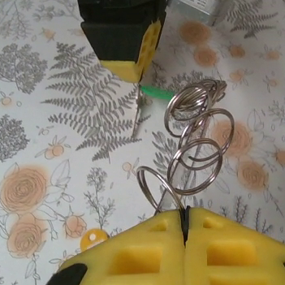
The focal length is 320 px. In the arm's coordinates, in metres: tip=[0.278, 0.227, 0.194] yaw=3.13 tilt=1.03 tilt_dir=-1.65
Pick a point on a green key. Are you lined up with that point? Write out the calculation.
Green key: pixel (159, 94)
Where the gripper would land if it went straight down: (159, 282)
Offset right in the image ≈ -0.004 m
Offset up in the image ≈ 0.165 m
Image right, in the arm's axes = (cos(yaw), sin(yaw)) = (cos(3.13), sin(3.13)) = (-1.000, 0.012)
Image up, in the arm's axes = (-sin(yaw), cos(yaw)) = (-0.012, -1.000)
Move = offset right × image right + offset up × image up = -0.004 × (-1.000, 0.012) + 0.165 × (-0.012, -1.000) = (0.002, -0.165) m
Target = tip + move = (0.278, 0.227) + (0.002, -0.165) = (0.280, 0.062) m
Distance to move = √(0.002² + (-0.165)²) = 0.165 m
Lined up (within 0.02 m)? 0.165 ≥ 0.02, so no
